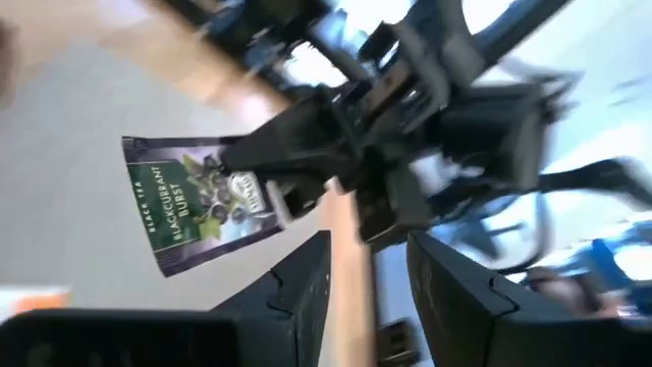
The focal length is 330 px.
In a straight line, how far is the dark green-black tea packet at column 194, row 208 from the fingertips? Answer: ~96 millimetres.
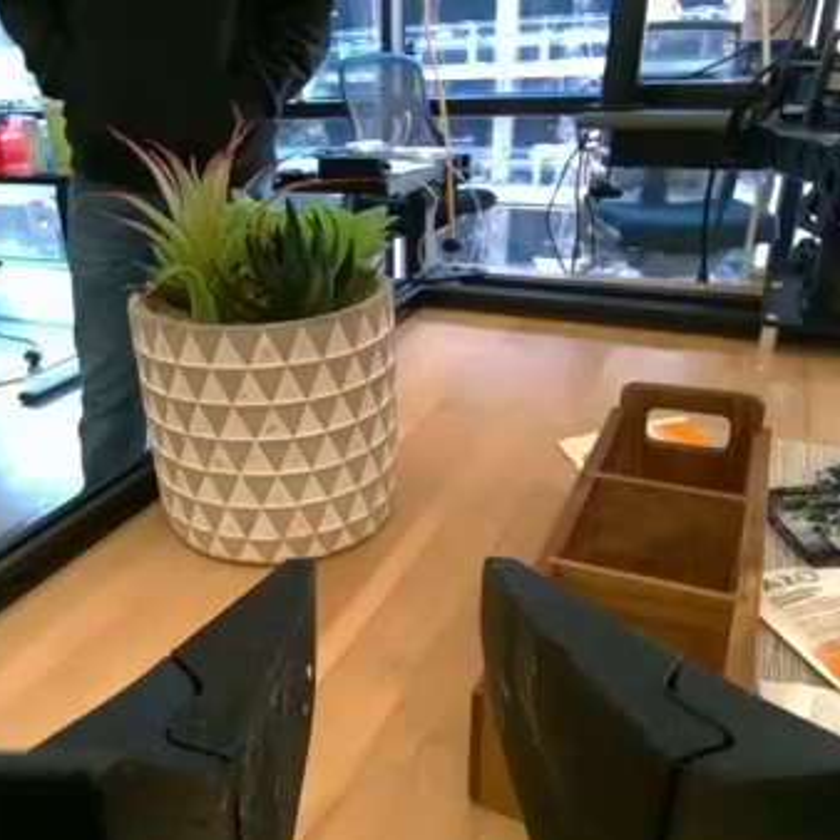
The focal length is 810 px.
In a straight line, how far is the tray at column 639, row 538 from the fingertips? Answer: ~269 millimetres.
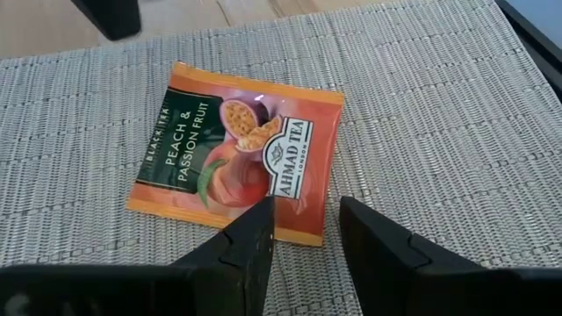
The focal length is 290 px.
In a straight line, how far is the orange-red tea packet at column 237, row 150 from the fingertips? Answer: ~37 millimetres.
